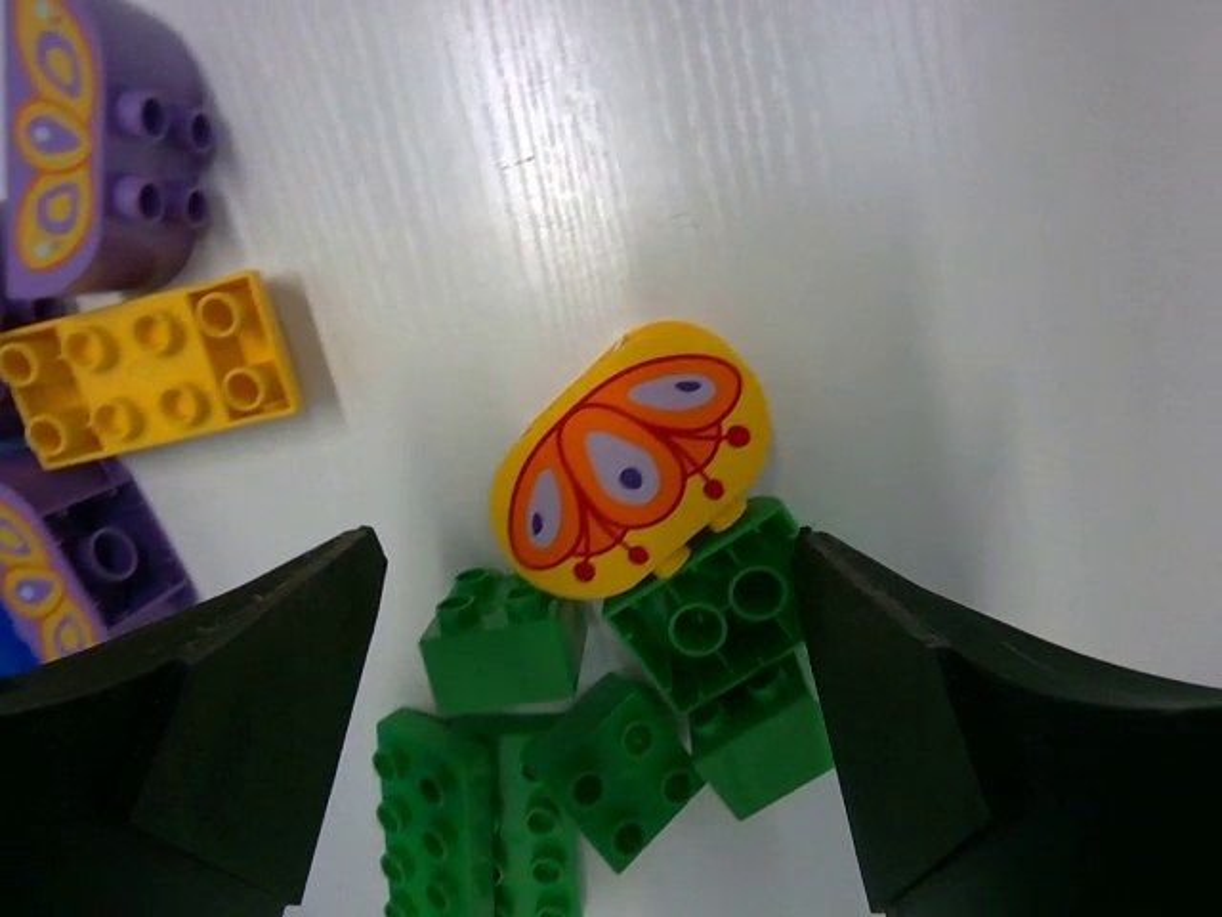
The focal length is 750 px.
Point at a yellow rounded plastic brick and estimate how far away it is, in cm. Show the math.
Pixel: (646, 453)
Endpoints: (524, 573), (745, 365)
Size in the image = √((745 − 524)² + (573 − 365)²) = 303 px
Actual size ≈ 6.2 cm
Depth = focal length × actual size ÷ size in the image = 750 × 6.2 ÷ 303 = 15.3 cm
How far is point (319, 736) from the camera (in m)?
0.121
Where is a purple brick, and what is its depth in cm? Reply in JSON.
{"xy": [111, 132], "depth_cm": 14.2}
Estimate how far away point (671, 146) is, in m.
0.163
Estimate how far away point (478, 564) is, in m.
0.189
